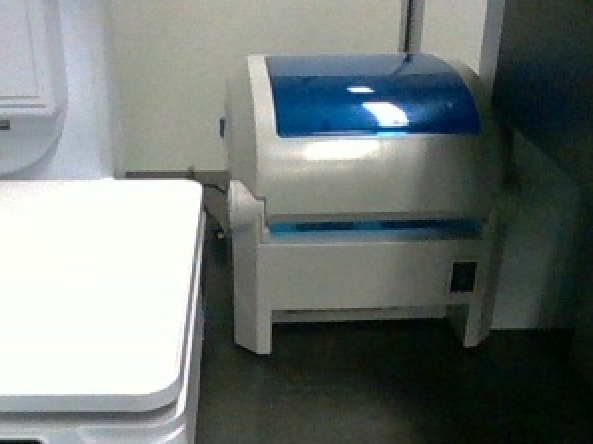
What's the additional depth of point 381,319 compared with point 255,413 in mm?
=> 107 mm
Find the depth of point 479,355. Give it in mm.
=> 548 mm
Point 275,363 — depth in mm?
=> 536 mm
